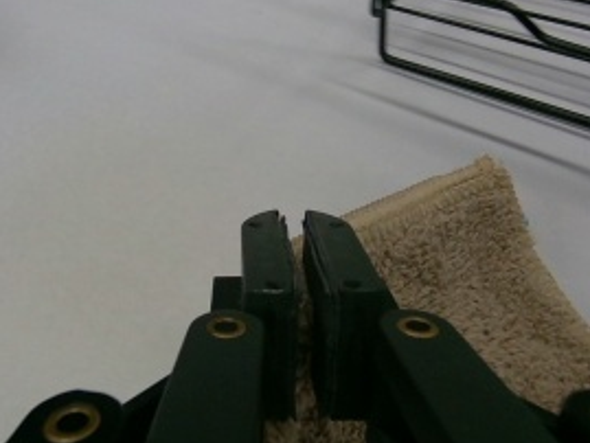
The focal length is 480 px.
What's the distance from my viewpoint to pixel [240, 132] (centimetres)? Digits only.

24.2

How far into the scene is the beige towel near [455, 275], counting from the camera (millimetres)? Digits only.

176

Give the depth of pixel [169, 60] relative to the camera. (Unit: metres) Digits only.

0.281

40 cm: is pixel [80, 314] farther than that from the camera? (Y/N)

N

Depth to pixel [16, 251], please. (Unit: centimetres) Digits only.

21.3

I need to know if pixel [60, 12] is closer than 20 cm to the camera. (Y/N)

N

